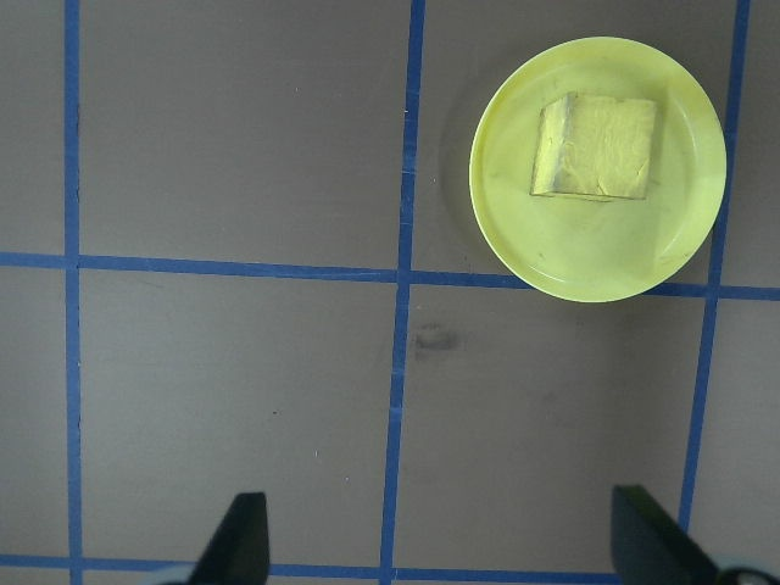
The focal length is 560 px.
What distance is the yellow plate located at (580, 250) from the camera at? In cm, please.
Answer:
42.2
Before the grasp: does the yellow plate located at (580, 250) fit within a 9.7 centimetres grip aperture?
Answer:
no
